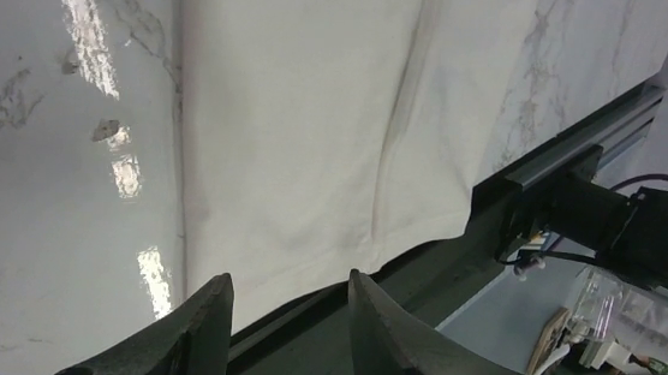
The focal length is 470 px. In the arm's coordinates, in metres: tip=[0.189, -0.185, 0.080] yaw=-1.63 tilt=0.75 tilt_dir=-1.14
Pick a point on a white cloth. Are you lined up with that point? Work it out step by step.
White cloth: pixel (351, 55)
Going straight down, the gripper lands at: (175, 194)
Gap right in the picture ≈ 0.099 m
Gap up in the picture ≈ 0.044 m
Picture right, in the arm's axes = (cos(yaw), sin(yaw)) = (cos(-1.63), sin(-1.63)) = (-0.059, -0.998)
Picture up, in the arm's axes = (-sin(yaw), cos(yaw)) = (0.998, -0.059)
Move = gap right × picture right + gap up × picture up = 0.099 × (-0.059, -0.998) + 0.044 × (0.998, -0.059) = (0.038, -0.101) m
New position = tip + move = (0.189, -0.185) + (0.038, -0.101) = (0.227, -0.286) m
Length of the move = √(0.038² + (-0.101)²) = 0.108 m
Lined up (within 0.02 m)? 0.108 ≥ 0.02, so no
